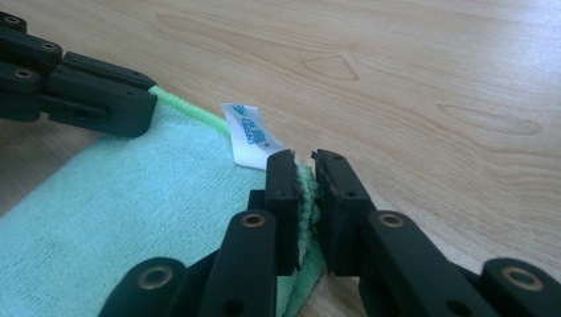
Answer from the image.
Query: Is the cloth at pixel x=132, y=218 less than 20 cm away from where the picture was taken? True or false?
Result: True
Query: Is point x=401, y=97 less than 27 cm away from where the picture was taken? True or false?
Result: True
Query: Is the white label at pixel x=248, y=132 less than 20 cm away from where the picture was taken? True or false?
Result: True
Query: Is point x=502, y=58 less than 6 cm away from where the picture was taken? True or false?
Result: False
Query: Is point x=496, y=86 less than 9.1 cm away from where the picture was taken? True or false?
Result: False
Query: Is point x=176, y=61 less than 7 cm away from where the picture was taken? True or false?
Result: False
